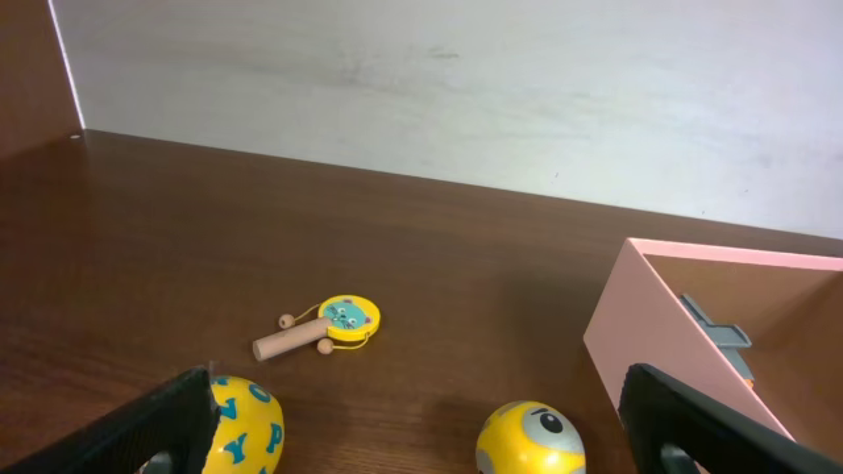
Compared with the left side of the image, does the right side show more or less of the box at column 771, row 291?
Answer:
more
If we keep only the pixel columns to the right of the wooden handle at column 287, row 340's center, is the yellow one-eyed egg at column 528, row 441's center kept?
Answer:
yes
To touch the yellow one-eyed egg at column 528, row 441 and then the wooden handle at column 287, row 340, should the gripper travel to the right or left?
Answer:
left
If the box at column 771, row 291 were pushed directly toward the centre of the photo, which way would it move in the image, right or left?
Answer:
left
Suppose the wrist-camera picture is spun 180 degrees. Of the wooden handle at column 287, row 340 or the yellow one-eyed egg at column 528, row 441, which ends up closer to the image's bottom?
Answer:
the wooden handle
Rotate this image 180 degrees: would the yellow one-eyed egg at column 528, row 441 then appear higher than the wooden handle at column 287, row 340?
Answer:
yes
